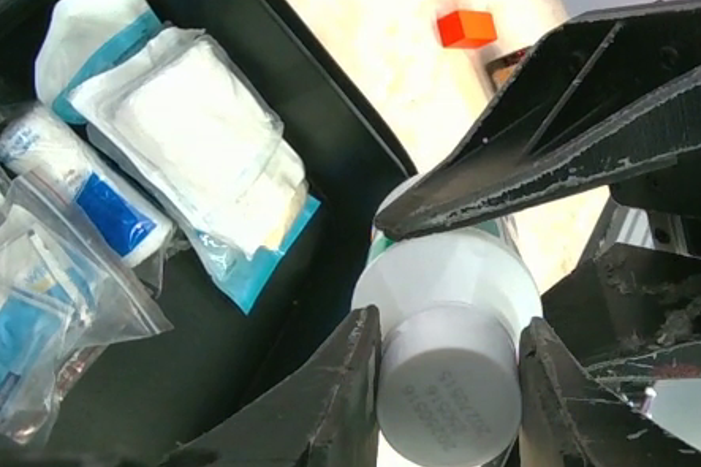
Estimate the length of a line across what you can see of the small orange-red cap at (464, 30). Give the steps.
True size ≈ 5.6 cm
Edge pixels: (435, 30), (496, 30)
Apparent size = 496 − 435 = 61 px
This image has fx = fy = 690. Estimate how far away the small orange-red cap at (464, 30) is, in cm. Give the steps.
Distance = focal length × true size ÷ apparent size = 690 × 5.6 ÷ 61 = 63.3 cm
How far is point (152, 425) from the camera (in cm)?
34.8
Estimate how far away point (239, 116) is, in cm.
36.9
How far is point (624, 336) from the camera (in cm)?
17.4
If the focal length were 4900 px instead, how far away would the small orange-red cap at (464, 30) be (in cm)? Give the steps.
Distance = focal length × true size ÷ apparent size = 4900 × 5.6 ÷ 61 = 449.8 cm
